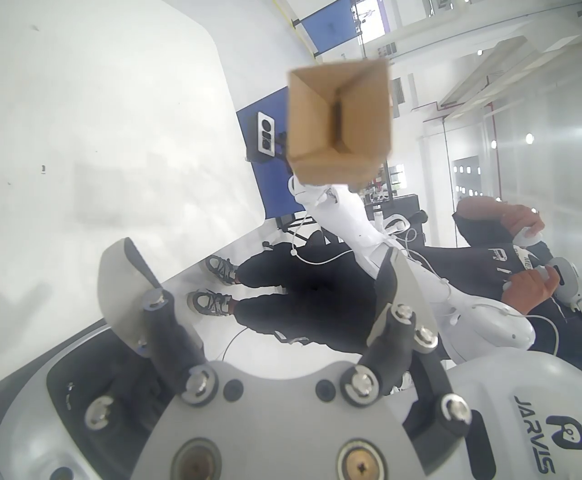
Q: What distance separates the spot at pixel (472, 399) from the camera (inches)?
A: 8.8 in
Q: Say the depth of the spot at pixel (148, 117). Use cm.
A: 40.0 cm
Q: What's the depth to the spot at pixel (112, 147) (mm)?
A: 336 mm
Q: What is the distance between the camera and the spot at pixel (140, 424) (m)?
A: 0.063 m
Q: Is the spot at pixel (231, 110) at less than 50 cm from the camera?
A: no
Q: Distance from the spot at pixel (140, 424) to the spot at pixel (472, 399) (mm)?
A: 327 mm
